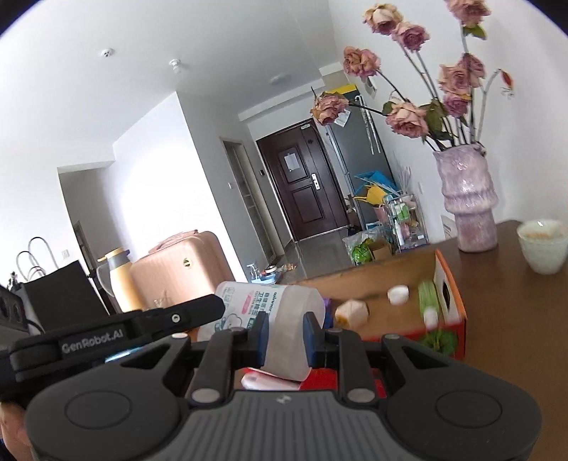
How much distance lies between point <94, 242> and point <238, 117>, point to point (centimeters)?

Somewhere around 338.7 centimeters.

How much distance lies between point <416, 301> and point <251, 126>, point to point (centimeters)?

Somewhere around 502.0 centimeters.

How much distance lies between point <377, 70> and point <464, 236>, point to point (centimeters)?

Somewhere around 40.0 centimeters.

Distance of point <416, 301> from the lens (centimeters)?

Roughly 42.2 centimeters.

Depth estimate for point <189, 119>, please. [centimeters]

Looks like 275.0 centimeters.

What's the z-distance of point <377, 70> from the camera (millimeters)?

About 379 millimeters.

